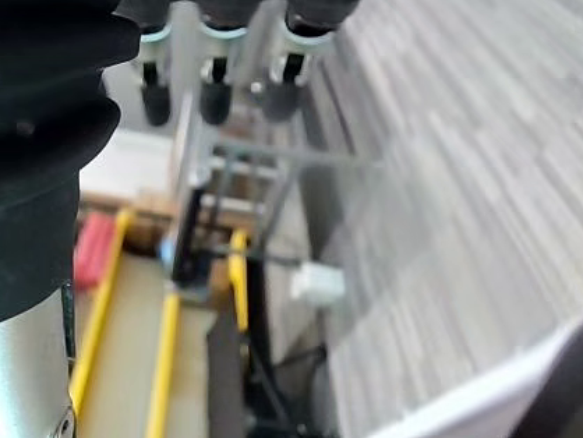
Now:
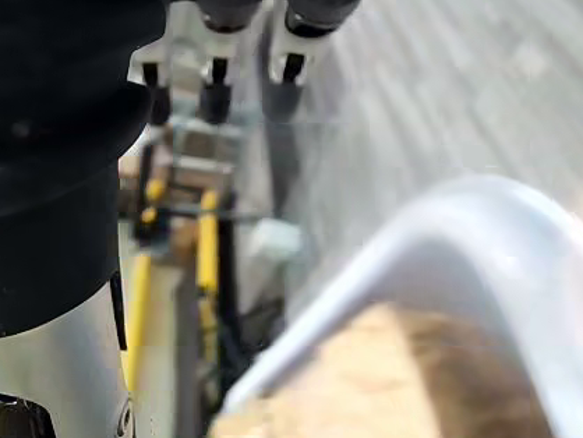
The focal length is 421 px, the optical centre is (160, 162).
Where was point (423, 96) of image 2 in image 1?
[485, 145]
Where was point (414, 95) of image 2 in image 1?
[475, 144]
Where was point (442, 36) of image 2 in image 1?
[503, 88]
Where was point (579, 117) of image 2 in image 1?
out of view
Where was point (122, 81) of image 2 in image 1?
on the gripper
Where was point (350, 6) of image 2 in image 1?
on the gripper
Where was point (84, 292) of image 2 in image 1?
on the gripper
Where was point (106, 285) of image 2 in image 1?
on the gripper
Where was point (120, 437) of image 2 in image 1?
on the gripper
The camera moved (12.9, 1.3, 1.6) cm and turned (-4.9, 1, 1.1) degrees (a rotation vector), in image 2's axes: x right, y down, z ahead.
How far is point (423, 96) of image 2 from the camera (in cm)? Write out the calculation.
Same point in image 1: (485, 145)
Lens distortion: small
With the camera's turn undone = (485, 145) rotated by (4.9, -1, -1.1) degrees = (475, 103)
Disparity in x = 475 - 423 = 52 px
Pixels from centre = 475 - 160 = 315 px
Depth = (focal length * move right - pixels from centre * move ahead) / disparity = (421 * 12.9 - 315 * 1.6) / 52 = (5430.9 - 504) / 52 = 4926.9 / 52 = 94.7 cm
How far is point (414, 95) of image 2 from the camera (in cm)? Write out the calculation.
Same point in image 1: (475, 144)
Lens distortion: small
With the camera's turn undone = (475, 144) rotated by (4.9, -1, -1.1) degrees = (465, 102)
Disparity in x = 465 - 414 = 51 px
Pixels from centre = 465 - 160 = 305 px
Depth = (focal length * move right - pixels from centre * move ahead) / disparity = (421 * 12.9 - 305 * 1.6) / 51 = (5430.9 - 488) / 51 = 4942.9 / 51 = 96.9 cm
